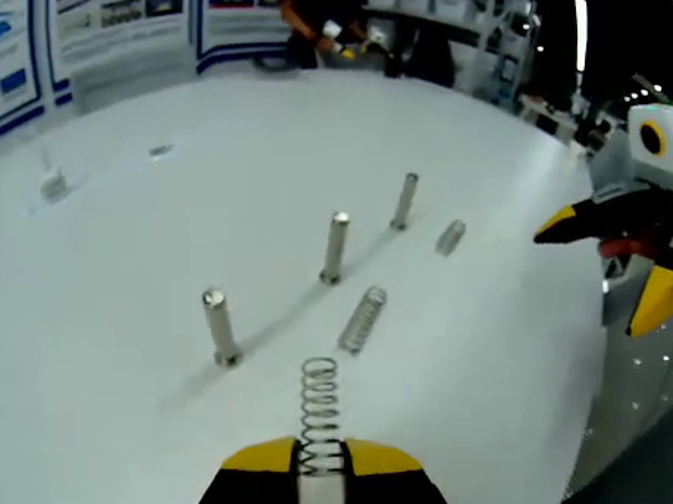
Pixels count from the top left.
Query: Depth estimate for the surface at 309,269, please. Give it in m. Just the number.
Result: 0.245
Query: Depth estimate for the surface at 506,340, please. Give it in m. Just the number.
Result: 0.217
Query: Depth estimate for the surface at 454,444, please. Give it in m. Just the number.
Result: 0.150
Query: Depth estimate for the surface at 353,25, please. Give it in m. Just the number.
Result: 1.217
Query: Depth estimate for the surface at 363,263, please. Give it in m. Just the number.
Result: 0.260
Query: Depth estimate for the surface at 213,396, please. Give it in m. Just the number.
Result: 0.155
